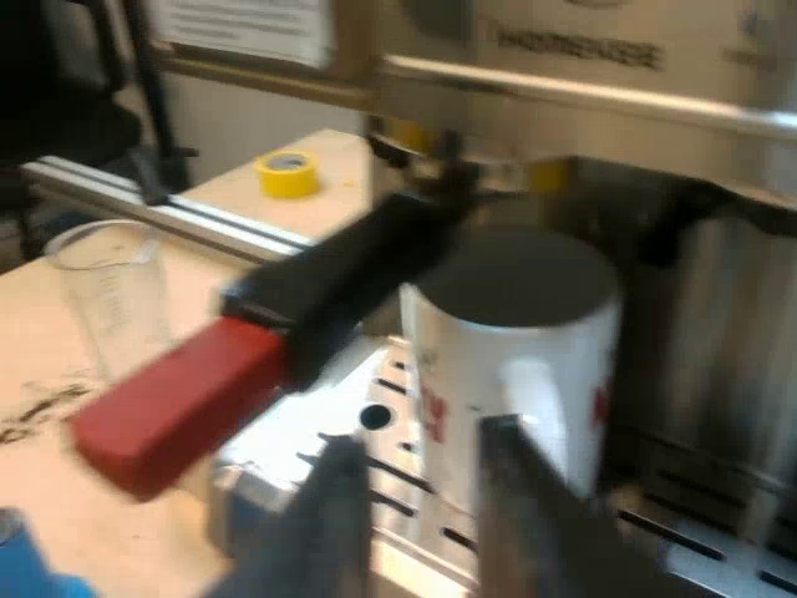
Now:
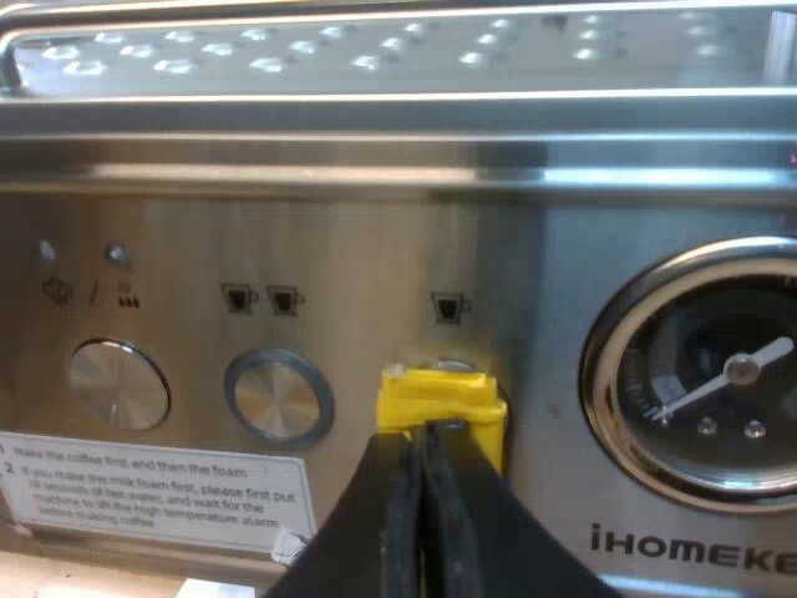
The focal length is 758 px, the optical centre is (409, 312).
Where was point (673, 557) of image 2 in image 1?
[556, 55]
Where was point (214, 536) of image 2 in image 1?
[273, 48]
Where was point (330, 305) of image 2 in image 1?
out of view
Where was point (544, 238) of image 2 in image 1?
out of view
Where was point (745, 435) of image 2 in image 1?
out of view
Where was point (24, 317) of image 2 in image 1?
out of view
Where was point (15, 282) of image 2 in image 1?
out of view
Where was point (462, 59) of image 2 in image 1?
out of view
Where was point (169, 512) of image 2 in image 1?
[248, 26]
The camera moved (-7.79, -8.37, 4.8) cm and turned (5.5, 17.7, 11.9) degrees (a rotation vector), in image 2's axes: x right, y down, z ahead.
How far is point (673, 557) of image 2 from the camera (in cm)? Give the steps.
Same point in image 1: (556, 55)
Lens distortion: small
With the camera's turn undone = (556, 55) rotated by (-5.5, -17.7, -11.9) degrees = (273, 134)
Shift in y = 134 - 557 = -423 px
Pixels from centre = 134 - 312 = -178 px
Depth = (focal length * move down - pixels from centre * move ahead) / shift = (758 * (-8.37) - (-178) * 4.8) / (-423) = (-6344.46 - (-854.4)) / (-423) = -5490.06 / (-423) = 13.0 cm
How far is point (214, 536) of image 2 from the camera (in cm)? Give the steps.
Same point in image 1: (273, 48)
Lens distortion: small
With the camera's turn undone = (273, 48) rotated by (-5.5, -17.7, -11.9) degrees = (-34, 163)
Shift in y = 163 - 536 = -373 px
Pixels from centre = 163 - 312 = -149 px
Depth = (focal length * move down - pixels from centre * move ahead) / shift = (758 * (-8.37) - (-149) * 4.8) / (-373) = (-6344.46 - (-715.2)) / (-373) = -5629.26 / (-373) = 15.1 cm
